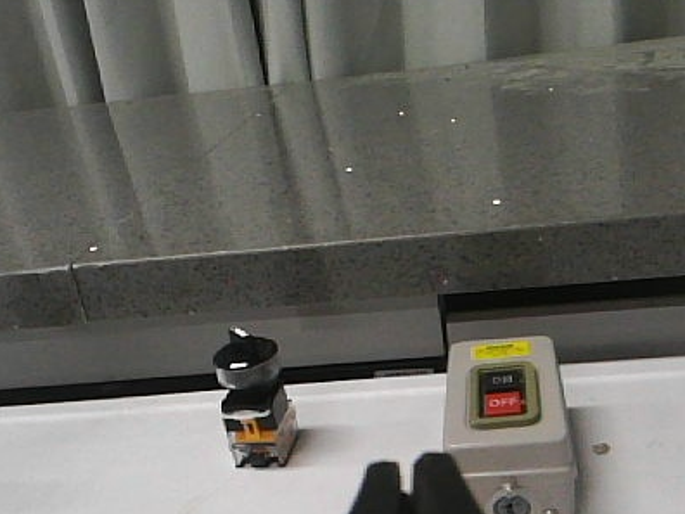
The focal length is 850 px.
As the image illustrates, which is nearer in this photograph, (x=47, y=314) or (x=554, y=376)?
(x=554, y=376)

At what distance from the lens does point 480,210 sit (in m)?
0.525

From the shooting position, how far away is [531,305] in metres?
0.513

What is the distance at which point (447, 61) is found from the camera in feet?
3.632

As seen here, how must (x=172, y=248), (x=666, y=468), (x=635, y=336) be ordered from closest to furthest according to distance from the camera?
(x=666, y=468), (x=635, y=336), (x=172, y=248)

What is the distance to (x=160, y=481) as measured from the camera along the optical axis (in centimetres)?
47.4

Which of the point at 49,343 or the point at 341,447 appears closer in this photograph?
the point at 341,447

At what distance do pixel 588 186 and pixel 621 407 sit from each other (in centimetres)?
14.9

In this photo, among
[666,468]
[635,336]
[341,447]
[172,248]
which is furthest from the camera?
[172,248]

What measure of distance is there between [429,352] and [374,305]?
4.9cm

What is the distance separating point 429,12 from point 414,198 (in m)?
0.596

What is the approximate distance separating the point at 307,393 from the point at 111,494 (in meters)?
0.130

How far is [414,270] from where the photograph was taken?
50.2cm

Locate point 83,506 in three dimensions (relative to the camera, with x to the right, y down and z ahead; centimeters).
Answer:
(-13.8, 13.3, 46.4)

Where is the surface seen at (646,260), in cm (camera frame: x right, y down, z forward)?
(17.3, 0.2, 47.7)

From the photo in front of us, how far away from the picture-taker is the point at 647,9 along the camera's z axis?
41.40 inches

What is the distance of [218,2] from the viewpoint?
1084mm

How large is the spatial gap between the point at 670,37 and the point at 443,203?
64.7 centimetres

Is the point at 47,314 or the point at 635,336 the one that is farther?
the point at 47,314

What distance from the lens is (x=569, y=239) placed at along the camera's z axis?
1.573ft

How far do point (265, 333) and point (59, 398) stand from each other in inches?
6.04

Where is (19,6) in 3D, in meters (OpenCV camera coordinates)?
(-0.415, -0.323, 1.158)

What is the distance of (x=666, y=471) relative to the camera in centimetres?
40.6
